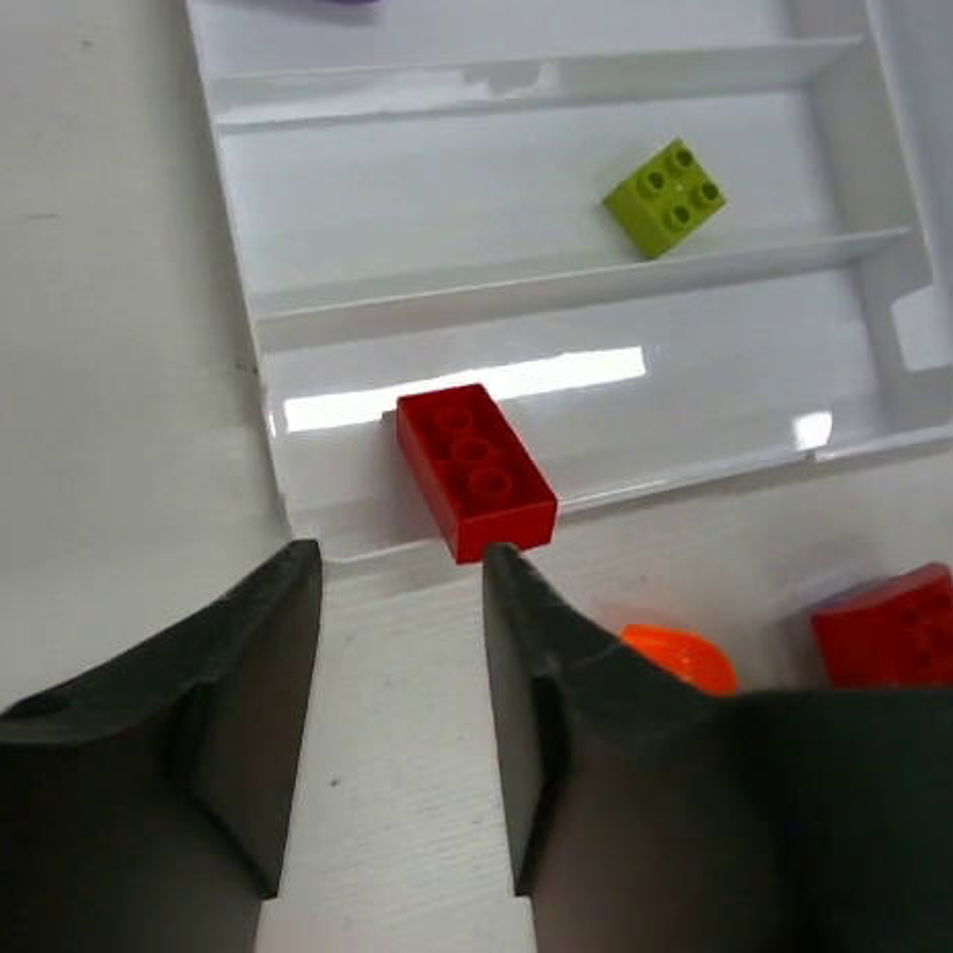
**Question:** Dragging the small lime green brick located at (666, 202) to the left in the image: away from the centre or toward the centre?
**Answer:** toward the centre

**Question:** A card covers exactly one half of the image, left or right. Which half must it be if the small lime green brick located at (666, 202) is hidden?
**Answer:** right

